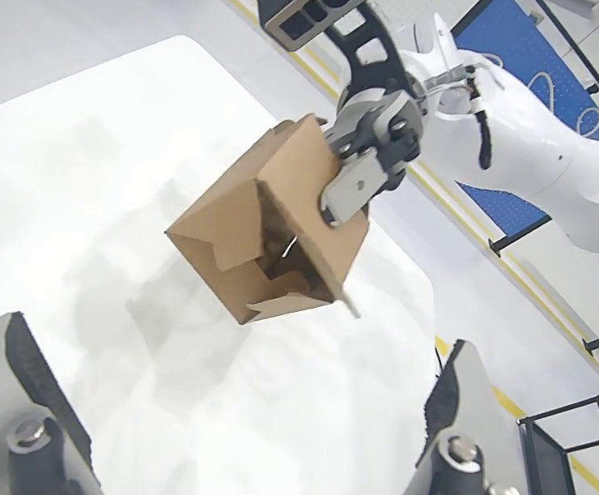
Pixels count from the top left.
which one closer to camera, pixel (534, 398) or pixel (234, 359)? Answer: pixel (234, 359)
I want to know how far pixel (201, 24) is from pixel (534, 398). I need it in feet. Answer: ~9.5 feet
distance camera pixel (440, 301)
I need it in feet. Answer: ~7.5 feet
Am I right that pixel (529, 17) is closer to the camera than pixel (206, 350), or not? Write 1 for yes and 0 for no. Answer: 0
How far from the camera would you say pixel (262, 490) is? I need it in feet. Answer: ~0.9 feet
